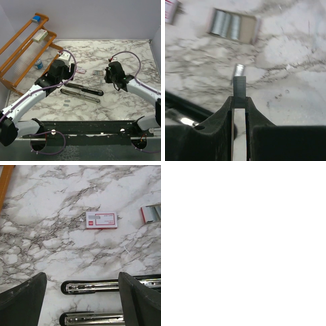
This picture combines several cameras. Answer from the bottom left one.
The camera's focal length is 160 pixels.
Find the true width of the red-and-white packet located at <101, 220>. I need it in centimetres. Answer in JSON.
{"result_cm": 4.0}
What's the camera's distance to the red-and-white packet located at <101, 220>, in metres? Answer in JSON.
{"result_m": 0.352}
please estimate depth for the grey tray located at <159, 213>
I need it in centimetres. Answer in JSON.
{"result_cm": 36.6}
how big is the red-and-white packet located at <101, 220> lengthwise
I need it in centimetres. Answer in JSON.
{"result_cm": 6.7}
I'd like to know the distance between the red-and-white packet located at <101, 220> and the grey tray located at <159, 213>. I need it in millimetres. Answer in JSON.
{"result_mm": 135}
